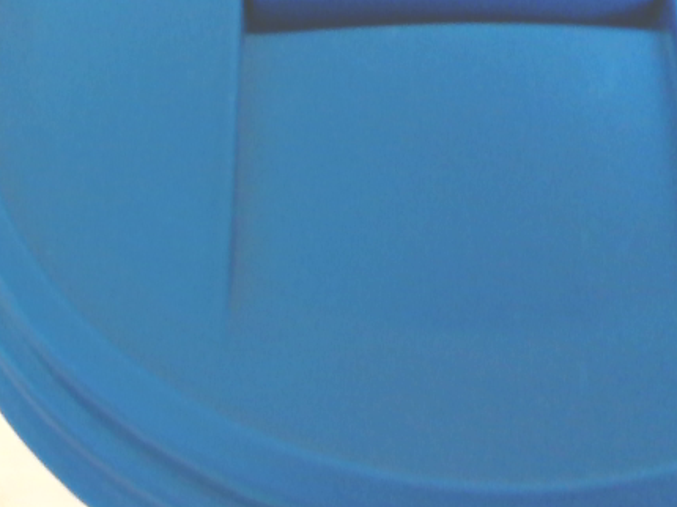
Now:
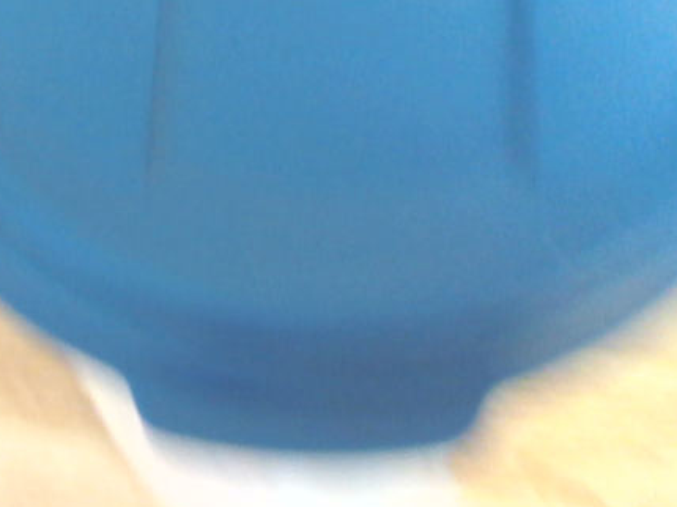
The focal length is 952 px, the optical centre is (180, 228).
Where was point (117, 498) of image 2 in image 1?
out of view
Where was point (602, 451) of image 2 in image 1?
out of view
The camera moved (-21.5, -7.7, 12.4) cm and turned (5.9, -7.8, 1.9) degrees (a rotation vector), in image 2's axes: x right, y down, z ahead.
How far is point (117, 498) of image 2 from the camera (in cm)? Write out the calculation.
Match in image 1: out of view, so can't triangulate
Depth by eye ≈ 31.2 cm
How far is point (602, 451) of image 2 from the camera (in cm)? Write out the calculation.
Match in image 1: out of view, so can't triangulate
Depth by eye ≈ 30.7 cm
